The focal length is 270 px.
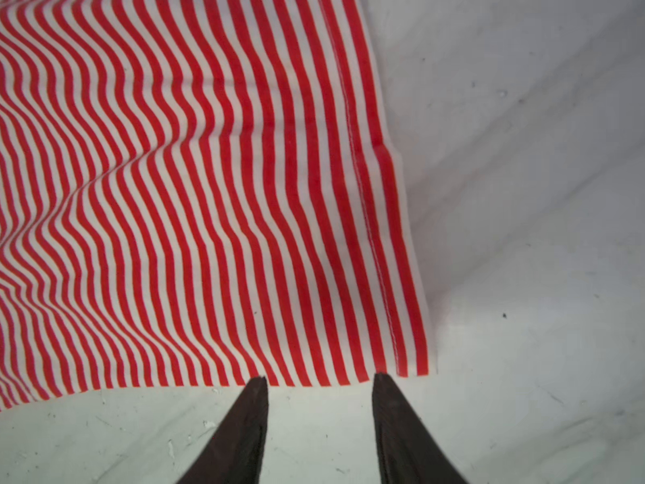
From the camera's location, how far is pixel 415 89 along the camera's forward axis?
0.120 m

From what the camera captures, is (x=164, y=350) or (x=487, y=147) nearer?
(x=487, y=147)

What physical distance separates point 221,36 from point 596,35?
157 millimetres

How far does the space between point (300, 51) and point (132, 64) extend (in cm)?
8.2

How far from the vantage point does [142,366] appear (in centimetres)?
16.1

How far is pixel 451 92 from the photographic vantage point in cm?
11.8

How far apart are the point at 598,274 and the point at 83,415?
0.963 feet

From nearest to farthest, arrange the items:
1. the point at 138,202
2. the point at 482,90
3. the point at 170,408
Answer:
the point at 482,90 < the point at 138,202 < the point at 170,408

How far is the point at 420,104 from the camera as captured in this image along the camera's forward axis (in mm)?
120

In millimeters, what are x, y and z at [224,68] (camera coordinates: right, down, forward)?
(-46, -76, 124)

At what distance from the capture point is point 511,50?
0.370 ft

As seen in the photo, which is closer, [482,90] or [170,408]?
[482,90]

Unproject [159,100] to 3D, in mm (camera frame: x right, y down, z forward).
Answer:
(-80, -65, 129)

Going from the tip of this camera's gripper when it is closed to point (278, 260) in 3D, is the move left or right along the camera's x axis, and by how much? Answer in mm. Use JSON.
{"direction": "left", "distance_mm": 20}

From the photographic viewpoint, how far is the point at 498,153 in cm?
12.0

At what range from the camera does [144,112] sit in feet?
0.431

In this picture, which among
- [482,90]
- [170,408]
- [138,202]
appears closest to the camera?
[482,90]

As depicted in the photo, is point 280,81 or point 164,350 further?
point 164,350

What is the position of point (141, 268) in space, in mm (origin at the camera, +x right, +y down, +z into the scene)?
(-100, 13, 149)

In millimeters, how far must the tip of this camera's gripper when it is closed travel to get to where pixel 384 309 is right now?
55

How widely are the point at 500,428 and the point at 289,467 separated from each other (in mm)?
114

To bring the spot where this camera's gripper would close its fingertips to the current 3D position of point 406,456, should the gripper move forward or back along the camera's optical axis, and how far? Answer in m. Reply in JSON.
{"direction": "back", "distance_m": 0.031}

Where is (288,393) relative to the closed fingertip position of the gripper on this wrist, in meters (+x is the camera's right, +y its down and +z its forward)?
(-0.016, 0.030, 0.055)

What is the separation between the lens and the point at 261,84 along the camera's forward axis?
12.5cm

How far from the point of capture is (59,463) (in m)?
0.183

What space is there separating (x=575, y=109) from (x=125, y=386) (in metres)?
0.267

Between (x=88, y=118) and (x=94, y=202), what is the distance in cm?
4.1
